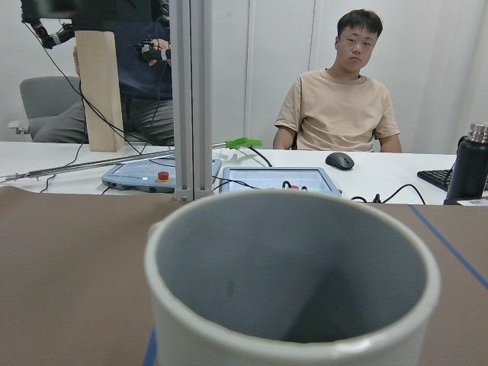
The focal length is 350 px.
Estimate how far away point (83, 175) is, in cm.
100.9
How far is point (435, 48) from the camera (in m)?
2.315
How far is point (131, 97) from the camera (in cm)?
150.3
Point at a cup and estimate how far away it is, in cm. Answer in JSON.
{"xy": [270, 277], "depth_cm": 14.9}
